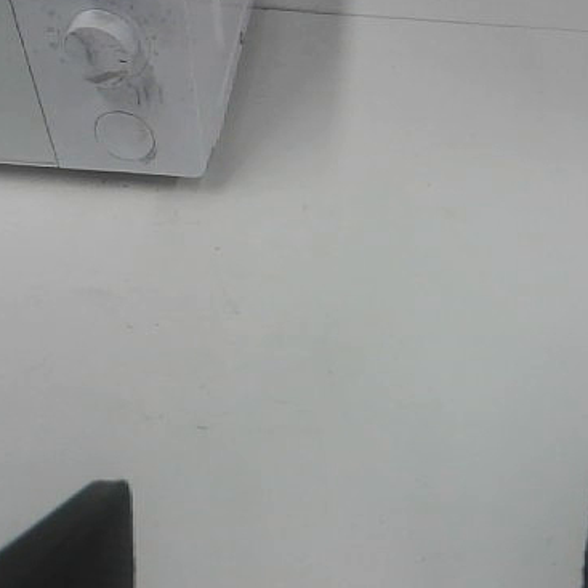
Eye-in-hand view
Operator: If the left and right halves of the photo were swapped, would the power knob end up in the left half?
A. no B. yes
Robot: A
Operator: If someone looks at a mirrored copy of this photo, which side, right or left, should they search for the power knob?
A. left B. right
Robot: B
